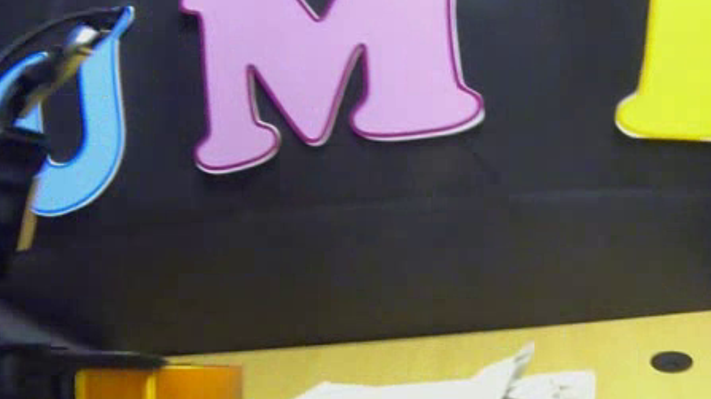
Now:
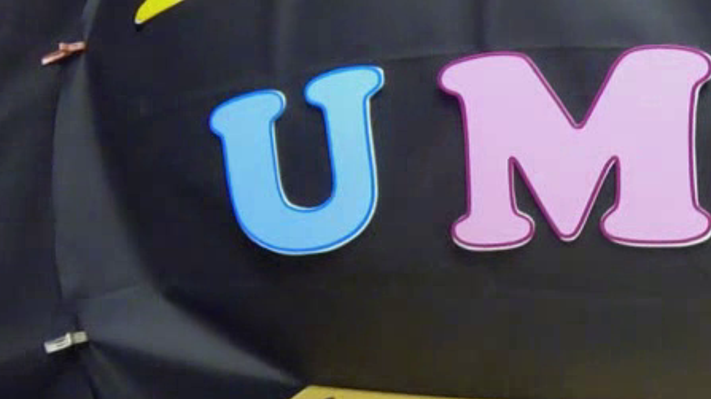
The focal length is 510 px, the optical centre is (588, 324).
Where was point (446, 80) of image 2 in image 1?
[187, 1]
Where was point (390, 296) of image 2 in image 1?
[160, 247]
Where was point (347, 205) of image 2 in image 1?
[99, 151]
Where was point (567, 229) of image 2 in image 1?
[313, 132]
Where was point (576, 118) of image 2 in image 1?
[318, 11]
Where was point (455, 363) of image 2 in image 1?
[235, 312]
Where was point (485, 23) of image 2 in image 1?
out of view
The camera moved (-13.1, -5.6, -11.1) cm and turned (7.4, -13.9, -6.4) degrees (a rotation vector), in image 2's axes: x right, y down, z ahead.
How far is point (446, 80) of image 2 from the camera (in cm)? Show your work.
Same point in image 1: (187, 1)
Lens distortion: too large to triangulate
Depth: about 62.5 cm
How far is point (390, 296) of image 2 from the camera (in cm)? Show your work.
Same point in image 1: (160, 247)
Lens distortion: too large to triangulate
Depth: about 79.9 cm
